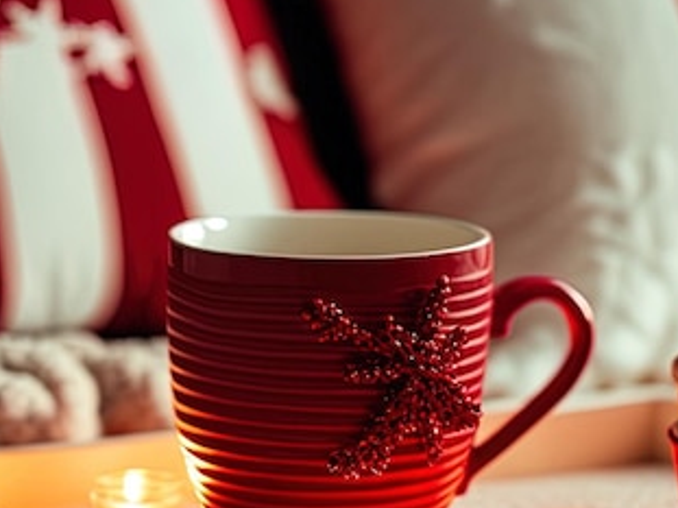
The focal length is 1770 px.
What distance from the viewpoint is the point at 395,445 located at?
2.44ft

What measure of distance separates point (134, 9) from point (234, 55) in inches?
3.5

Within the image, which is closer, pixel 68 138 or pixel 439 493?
pixel 439 493

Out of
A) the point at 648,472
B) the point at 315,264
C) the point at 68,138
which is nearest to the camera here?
the point at 315,264

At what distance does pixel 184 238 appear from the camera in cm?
79

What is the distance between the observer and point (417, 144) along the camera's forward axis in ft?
4.38

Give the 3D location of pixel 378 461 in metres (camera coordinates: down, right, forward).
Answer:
(0.09, 0.02, 0.74)

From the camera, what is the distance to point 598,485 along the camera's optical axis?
0.97 m

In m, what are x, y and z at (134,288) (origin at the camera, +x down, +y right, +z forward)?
(0.02, -0.14, 1.20)

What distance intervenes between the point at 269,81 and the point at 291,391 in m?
0.62

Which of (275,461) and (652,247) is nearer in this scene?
(275,461)

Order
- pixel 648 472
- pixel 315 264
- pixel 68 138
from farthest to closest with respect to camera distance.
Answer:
1. pixel 68 138
2. pixel 648 472
3. pixel 315 264

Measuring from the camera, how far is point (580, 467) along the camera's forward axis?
1005mm

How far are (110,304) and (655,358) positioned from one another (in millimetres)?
382

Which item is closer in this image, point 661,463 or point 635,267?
point 661,463

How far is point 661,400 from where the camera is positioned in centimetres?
103

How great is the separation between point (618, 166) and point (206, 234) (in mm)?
514

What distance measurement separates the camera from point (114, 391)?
40.4 inches

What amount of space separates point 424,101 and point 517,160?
9cm

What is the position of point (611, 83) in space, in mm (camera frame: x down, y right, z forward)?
(-121, 194, 1277)

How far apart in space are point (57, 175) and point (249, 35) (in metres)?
0.22

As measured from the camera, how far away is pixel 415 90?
1332 mm

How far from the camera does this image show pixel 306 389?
729 millimetres
